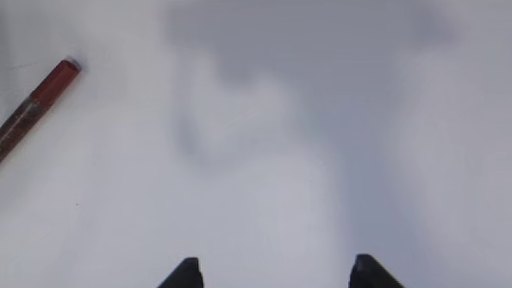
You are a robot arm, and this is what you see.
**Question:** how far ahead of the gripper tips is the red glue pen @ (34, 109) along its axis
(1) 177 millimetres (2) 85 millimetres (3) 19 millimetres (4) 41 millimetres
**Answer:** (1)

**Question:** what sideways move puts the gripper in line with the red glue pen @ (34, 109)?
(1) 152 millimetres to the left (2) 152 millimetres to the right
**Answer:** (1)

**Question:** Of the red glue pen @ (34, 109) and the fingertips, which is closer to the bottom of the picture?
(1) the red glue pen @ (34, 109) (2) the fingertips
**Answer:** (2)

